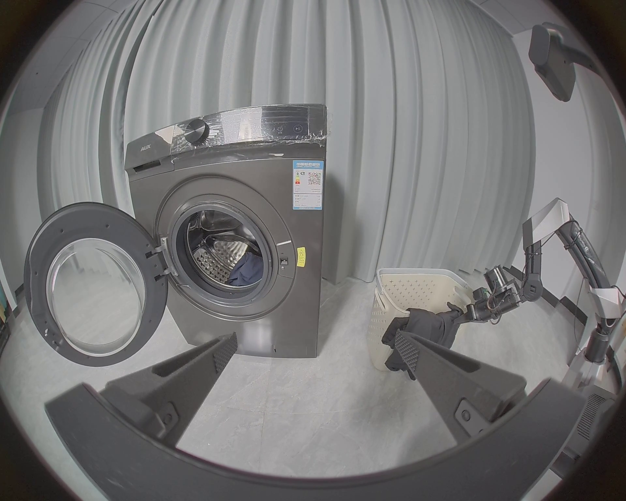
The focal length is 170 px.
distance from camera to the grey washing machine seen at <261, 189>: 36.7 centimeters.
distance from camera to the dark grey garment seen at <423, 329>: 39.0 centimeters.
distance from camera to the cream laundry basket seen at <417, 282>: 65.8 centimeters.
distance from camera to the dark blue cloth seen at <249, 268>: 64.0 centimeters.
